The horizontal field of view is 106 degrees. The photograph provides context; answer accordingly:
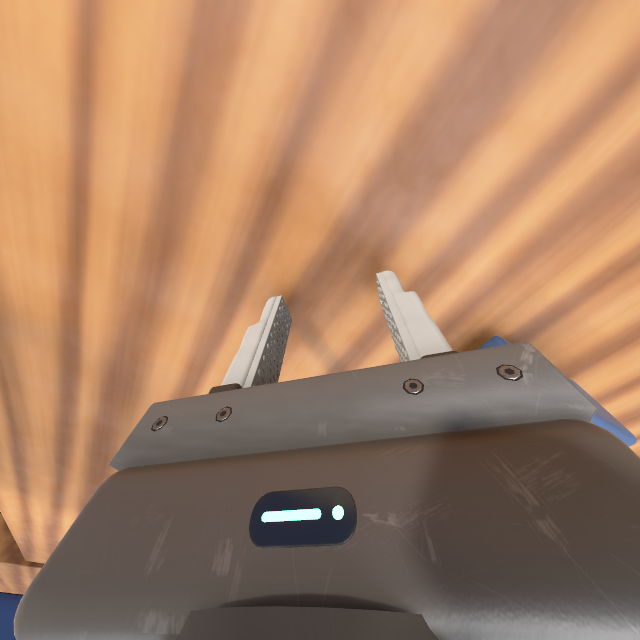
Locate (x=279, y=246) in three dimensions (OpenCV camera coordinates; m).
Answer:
(-0.025, -0.045, 0.146)

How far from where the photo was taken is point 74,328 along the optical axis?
7.32 inches

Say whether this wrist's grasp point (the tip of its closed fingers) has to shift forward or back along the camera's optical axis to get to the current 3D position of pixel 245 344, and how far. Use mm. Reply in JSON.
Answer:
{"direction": "back", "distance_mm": 37}

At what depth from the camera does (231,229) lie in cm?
14.1

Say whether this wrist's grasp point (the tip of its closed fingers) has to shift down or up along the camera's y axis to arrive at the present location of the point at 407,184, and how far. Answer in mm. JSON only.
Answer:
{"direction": "up", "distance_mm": 57}

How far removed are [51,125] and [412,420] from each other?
200mm

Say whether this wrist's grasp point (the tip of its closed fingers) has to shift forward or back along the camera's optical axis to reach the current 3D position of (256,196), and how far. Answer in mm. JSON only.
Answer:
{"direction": "back", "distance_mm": 21}

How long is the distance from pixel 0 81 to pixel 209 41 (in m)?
0.099

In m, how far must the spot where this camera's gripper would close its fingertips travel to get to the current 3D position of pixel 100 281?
0.157

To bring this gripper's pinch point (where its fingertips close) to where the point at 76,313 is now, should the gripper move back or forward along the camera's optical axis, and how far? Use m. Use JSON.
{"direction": "forward", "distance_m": 0.026}

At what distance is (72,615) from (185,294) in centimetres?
15.2

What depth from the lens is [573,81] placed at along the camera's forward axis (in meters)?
0.102

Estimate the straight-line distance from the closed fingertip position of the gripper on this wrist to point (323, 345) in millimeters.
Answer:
49

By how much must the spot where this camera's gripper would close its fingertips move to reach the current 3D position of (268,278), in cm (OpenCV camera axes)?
(-4.1, -1.3, 0.6)

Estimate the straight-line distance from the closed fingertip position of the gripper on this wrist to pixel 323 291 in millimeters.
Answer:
12

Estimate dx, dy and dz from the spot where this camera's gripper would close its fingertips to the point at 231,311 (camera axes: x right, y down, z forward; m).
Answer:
(-0.071, 0.008, 0.021)

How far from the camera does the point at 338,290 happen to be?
0.161 meters

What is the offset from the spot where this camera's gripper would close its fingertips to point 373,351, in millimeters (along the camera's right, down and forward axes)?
(35, 39, 37)

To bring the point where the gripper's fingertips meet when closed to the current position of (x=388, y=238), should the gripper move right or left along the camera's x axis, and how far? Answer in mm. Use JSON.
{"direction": "right", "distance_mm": 33}

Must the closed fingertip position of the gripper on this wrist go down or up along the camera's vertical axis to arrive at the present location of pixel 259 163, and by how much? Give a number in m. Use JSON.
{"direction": "up", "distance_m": 0.066}
